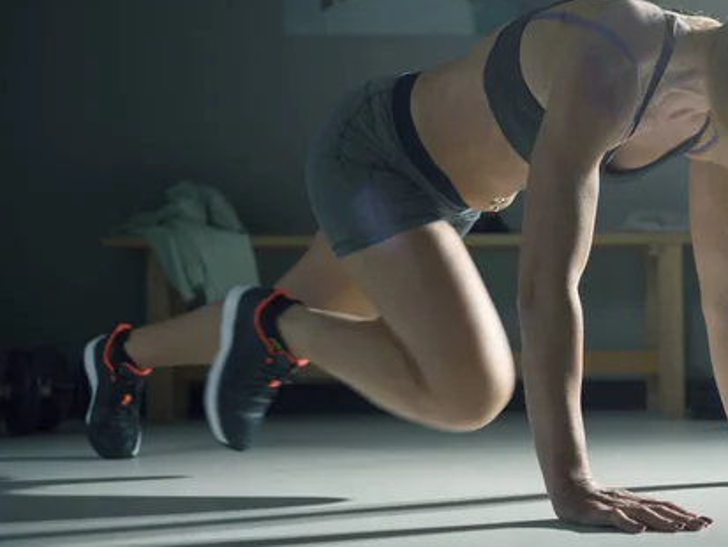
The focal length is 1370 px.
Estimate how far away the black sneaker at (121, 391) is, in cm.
267.8
